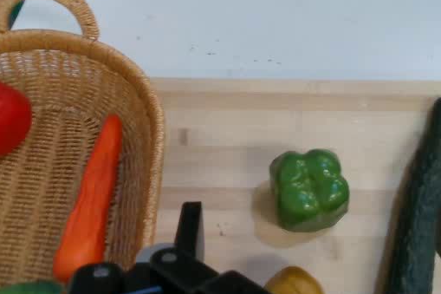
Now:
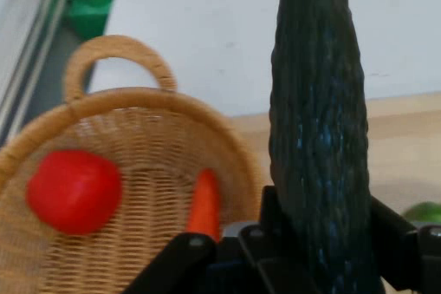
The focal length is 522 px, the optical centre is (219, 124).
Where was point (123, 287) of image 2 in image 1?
[19, 209]
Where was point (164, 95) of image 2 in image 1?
[85, 42]
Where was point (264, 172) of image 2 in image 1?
[166, 123]
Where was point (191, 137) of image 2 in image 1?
[103, 85]
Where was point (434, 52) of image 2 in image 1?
[321, 52]
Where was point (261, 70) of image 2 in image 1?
[175, 44]
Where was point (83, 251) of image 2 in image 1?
out of view
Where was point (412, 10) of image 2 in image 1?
[310, 16]
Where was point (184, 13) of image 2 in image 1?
out of view
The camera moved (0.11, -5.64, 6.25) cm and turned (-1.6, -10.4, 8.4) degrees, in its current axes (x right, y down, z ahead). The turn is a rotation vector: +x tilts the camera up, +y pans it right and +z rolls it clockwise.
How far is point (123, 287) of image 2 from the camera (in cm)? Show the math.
Match in image 1: (19, 209)
Lens distortion: small
With the camera's turn undone = (19, 209) rotated by (1.6, 10.4, -8.4) degrees = (134, 210)
Disparity in y = 210 - 287 = -77 px
Pixels from centre = 210 - 124 = 86 px
Depth = (focal length * move down - pixels from centre * move ahead) / disparity = (522 * (-5.64) - 86 * 6.25) / (-77) = (-2944.08 - 537.5) / (-77) = -3481.58 / (-77) = 45.2 cm
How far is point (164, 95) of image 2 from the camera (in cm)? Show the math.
Match in image 1: (85, 42)
Lens distortion: small
With the camera's turn undone = (85, 42) rotated by (1.6, 10.4, -8.4) degrees = (171, 43)
Disparity in y = 43 - 95 = -52 px
Pixels from centre = 43 - 124 = -81 px
Depth = (focal length * move down - pixels from centre * move ahead) / disparity = (522 * (-5.64) - (-81) * 6.25) / (-52) = (-2944.08 - (-506.25)) / (-52) = -2437.83 / (-52) = 46.9 cm
